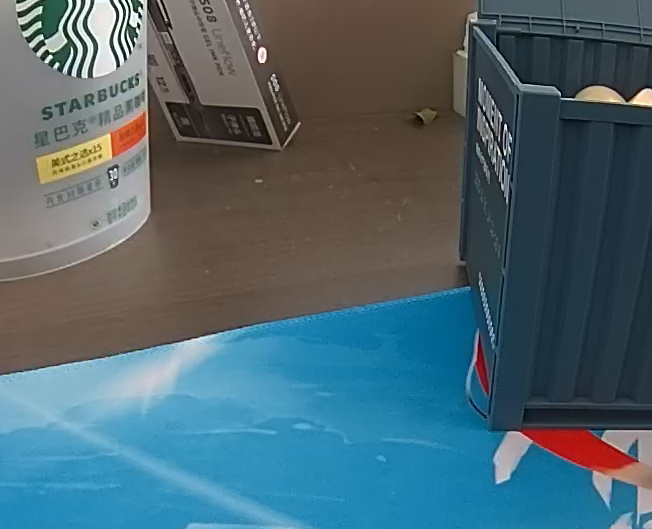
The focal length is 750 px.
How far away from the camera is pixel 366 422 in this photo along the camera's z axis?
0.674 feet

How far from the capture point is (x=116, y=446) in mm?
201

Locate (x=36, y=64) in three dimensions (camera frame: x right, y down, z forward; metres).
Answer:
(-0.110, -0.081, 0.267)

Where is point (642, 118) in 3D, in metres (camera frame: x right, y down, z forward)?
(0.071, -0.036, 0.158)

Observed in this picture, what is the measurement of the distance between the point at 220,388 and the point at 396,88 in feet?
1.037

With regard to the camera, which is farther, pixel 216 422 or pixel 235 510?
pixel 216 422

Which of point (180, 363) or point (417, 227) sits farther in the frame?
point (417, 227)

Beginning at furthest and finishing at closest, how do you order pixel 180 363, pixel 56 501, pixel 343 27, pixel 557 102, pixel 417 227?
1. pixel 343 27
2. pixel 417 227
3. pixel 180 363
4. pixel 56 501
5. pixel 557 102

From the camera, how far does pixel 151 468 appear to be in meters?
0.191

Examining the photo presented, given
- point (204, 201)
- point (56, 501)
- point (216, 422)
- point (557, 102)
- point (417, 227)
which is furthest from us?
point (204, 201)

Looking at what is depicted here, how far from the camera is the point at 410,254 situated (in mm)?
305

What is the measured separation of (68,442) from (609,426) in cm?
15.6

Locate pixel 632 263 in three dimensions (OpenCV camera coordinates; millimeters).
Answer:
(75, -2, 174)

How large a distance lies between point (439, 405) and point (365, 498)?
44mm

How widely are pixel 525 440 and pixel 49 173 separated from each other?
0.212 meters

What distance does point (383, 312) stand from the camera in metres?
0.260

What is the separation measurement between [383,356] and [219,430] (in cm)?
5.9

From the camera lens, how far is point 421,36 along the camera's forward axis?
0.475m

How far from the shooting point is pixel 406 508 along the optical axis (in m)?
0.175

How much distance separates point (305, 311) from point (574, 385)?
0.353 feet

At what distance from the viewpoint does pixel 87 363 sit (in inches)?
9.42

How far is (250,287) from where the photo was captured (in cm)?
28.7

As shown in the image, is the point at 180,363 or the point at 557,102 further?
the point at 180,363
